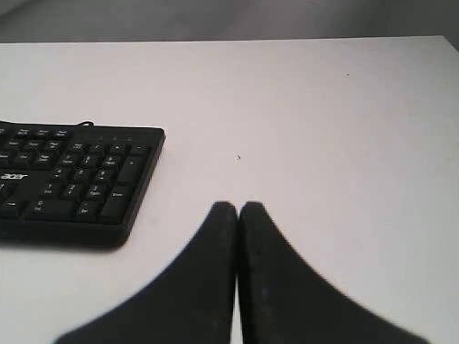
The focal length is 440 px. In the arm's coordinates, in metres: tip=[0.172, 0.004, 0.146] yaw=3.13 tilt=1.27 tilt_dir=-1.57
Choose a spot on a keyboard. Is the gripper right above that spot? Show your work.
Keyboard: pixel (48, 177)
Going straight down, the gripper lands: below the picture
Gap right in the picture: about -0.161 m
Gap up in the picture: about 0.204 m
Picture right, in the arm's axes = (cos(yaw), sin(yaw)) = (cos(3.13), sin(3.13)) = (-1.000, 0.012)
Picture up, in the arm's axes = (-sin(yaw), cos(yaw)) = (-0.012, -1.000)
Move = gap right * picture right + gap up * picture up = -0.161 * (-1.000, 0.012) + 0.204 * (-0.012, -1.000) = (0.159, -0.206) m
Target = tip + move = (0.172, 0.004) + (0.159, -0.206) = (0.331, -0.202) m
Distance to move = sqrt(0.159^2 + (-0.206)^2) = 0.260 m
Lined up (within 0.02 m)? 0.260 >= 0.02, so no
